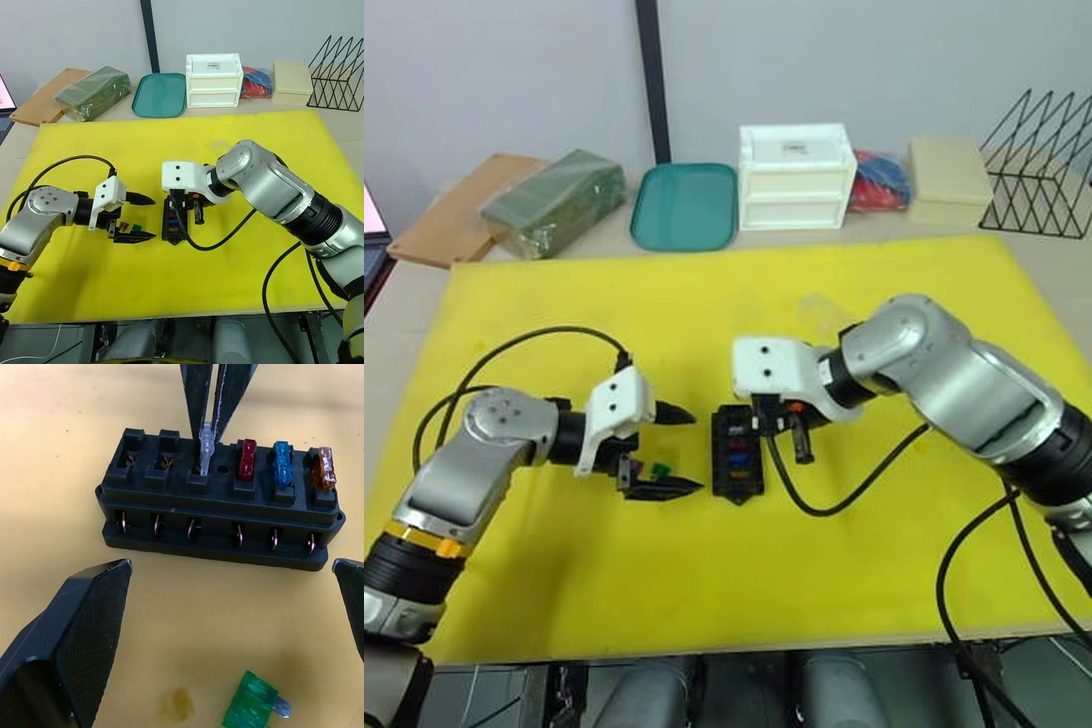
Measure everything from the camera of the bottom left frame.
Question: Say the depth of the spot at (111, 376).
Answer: 21.1 centimeters

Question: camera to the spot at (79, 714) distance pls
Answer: 6.5 centimeters

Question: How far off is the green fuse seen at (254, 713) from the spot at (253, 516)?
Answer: 7.0 centimeters

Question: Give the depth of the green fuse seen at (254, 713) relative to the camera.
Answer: 9.7 centimeters

